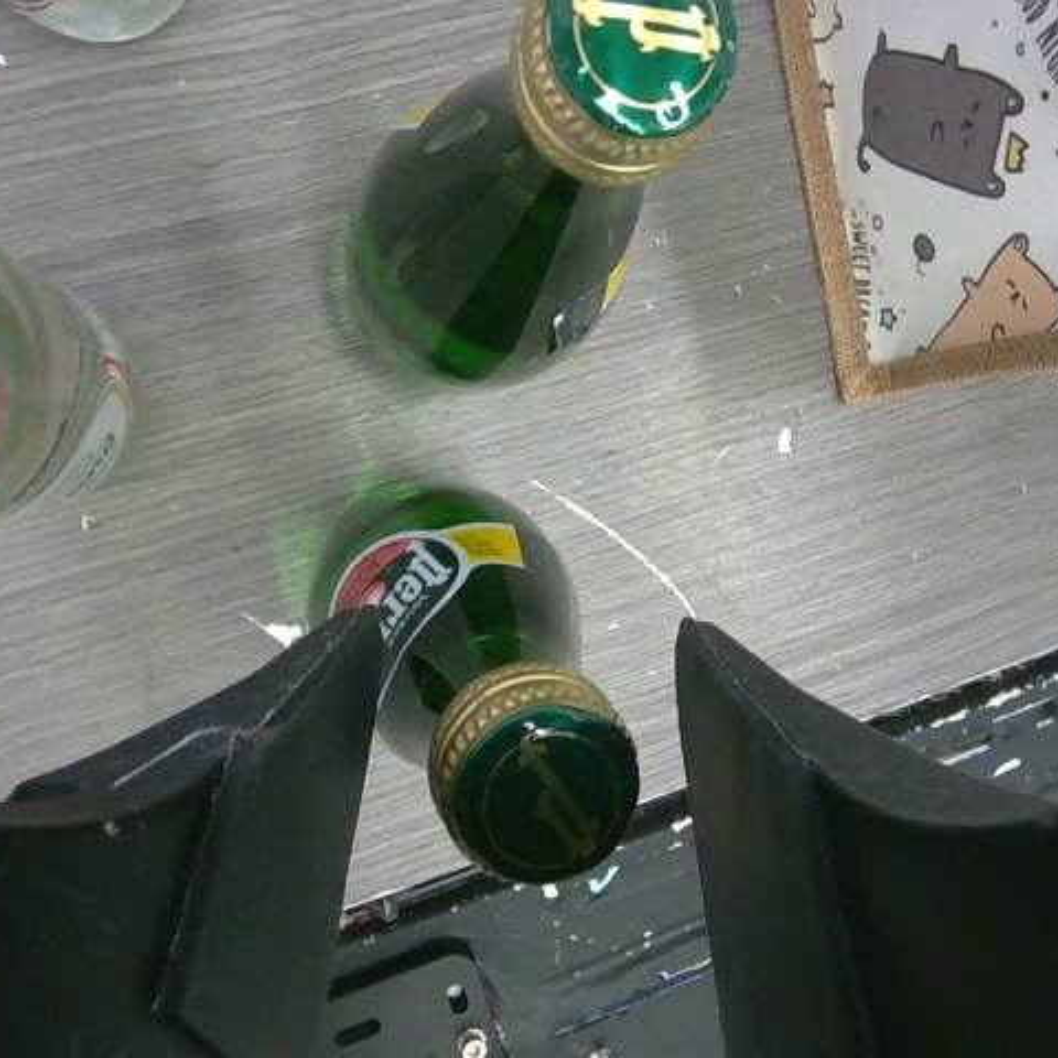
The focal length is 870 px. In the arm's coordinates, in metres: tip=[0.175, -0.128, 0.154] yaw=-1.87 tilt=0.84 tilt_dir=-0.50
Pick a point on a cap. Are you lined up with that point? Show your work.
Cap: at (534, 781)
Going straight down, the gripper lands at: (525, 631)
Gap right in the image ≈ -0.008 m
Gap up in the image ≈ -0.012 m
Image right, in the arm's axes = (cos(yaw), sin(yaw)) = (cos(-1.87), sin(-1.87)) = (-0.295, -0.956)
Image up, in the arm's axes = (-sin(yaw), cos(yaw)) = (0.956, -0.295)
Move = gap right * image right + gap up * image up = -0.008 * (-0.295, -0.956) + (-0.012) * (0.956, -0.295) = (-0.009, 0.011) m
Target = tip + move = (0.175, -0.128) + (-0.009, 0.011) = (0.166, -0.117) m
Distance to move = sqrt((-0.009)^2 + 0.011^2) = 0.014 m
Lined up (within 0.02 m)? 0.014 < 0.02, so yes
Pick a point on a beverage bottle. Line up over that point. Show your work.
Beverage bottle: at (497, 210)
Going straight down, the gripper lands at: (525, 631)
Gap right in the image ≈ -0.005 m
Gap up in the image ≈ 0.073 m
Image right, in the arm's axes = (cos(yaw), sin(yaw)) = (cos(-1.87), sin(-1.87)) = (-0.295, -0.956)
Image up, in the arm's axes = (-sin(yaw), cos(yaw)) = (0.956, -0.295)
Move = gap right * image right + gap up * image up = -0.005 * (-0.295, -0.956) + 0.073 * (0.956, -0.295) = (0.071, -0.017) m
Target = tip + move = (0.175, -0.128) + (0.071, -0.017) = (0.246, -0.145) m
Distance to move = sqrt(0.071^2 + (-0.017)^2) = 0.073 m
Lined up already (within 0.02 m)? 0.073 >= 0.02, so no
